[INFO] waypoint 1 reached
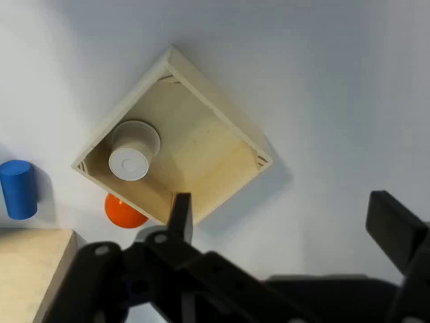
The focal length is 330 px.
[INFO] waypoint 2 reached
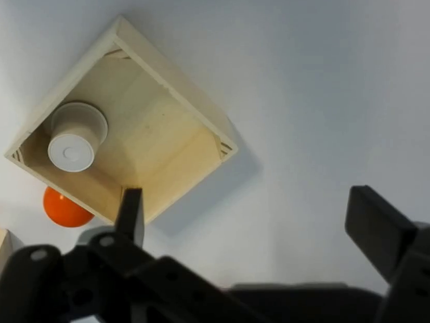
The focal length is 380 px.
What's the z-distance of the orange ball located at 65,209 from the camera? Around 336 millimetres.
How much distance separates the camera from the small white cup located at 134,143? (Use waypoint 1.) Close to 303 millimetres.
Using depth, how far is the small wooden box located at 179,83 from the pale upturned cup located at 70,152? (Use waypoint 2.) approx 102 millimetres
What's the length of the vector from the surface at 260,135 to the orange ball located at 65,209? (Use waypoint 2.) It comes to 197 millimetres.
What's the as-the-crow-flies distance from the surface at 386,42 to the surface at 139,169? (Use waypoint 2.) It comes to 249 millimetres.
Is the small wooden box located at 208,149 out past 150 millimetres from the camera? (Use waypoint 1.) yep
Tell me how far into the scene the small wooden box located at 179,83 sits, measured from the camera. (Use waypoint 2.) 286 millimetres from the camera.
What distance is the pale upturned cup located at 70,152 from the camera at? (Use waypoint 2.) I'd estimate 294 millimetres.
